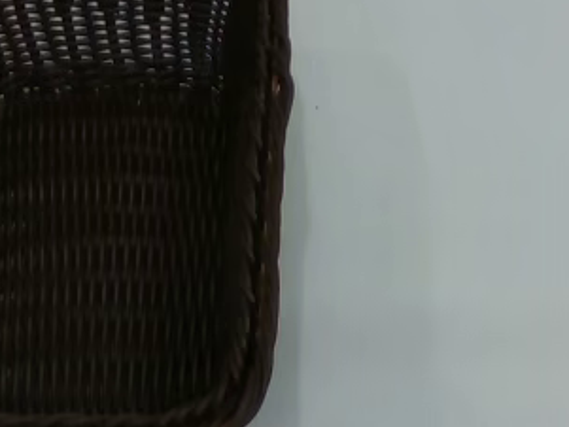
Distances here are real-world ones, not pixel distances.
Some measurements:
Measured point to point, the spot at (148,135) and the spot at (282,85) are 12.0 cm apart.
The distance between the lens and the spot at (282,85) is 53.4 cm.
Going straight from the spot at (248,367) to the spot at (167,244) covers 16.7 cm.
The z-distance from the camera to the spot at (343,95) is 64.4 cm.
